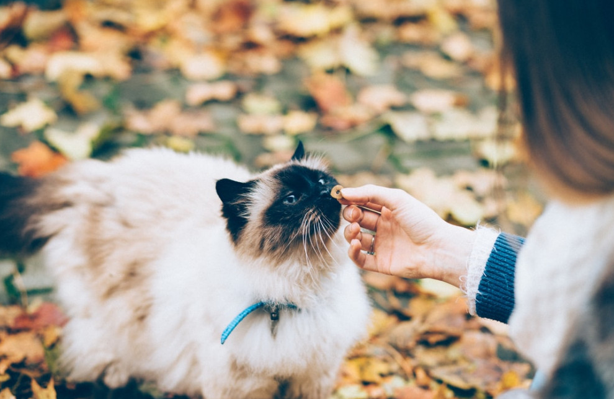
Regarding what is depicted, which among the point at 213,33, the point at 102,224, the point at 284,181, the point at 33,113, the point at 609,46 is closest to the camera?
the point at 609,46

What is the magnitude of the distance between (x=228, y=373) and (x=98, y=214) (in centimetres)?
86

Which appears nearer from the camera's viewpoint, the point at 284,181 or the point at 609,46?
the point at 609,46

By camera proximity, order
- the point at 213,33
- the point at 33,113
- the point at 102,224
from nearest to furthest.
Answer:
the point at 102,224, the point at 33,113, the point at 213,33

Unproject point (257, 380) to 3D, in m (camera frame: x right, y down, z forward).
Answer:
(-0.17, 0.63, 1.74)

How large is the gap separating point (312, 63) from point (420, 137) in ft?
3.33

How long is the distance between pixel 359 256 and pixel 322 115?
1785 millimetres

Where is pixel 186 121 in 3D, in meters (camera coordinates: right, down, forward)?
(-0.77, -0.50, 3.18)

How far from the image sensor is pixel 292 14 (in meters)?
4.03

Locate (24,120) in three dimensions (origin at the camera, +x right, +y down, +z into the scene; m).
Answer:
(-1.71, -0.48, 3.01)

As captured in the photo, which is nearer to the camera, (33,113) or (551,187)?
(551,187)

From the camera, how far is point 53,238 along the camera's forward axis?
2.08 meters

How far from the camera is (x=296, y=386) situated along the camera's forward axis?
1.86 m

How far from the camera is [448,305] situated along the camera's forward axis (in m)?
2.39

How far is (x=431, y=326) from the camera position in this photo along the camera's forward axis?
2.29m

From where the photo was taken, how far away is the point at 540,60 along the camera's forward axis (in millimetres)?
1064

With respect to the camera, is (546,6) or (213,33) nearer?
(546,6)

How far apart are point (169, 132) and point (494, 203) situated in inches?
78.7

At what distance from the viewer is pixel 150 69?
139 inches

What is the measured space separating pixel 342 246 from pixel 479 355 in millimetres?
953

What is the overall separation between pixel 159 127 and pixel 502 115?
7.83 feet

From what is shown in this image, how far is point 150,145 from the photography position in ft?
9.54

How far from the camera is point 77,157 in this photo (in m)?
2.81
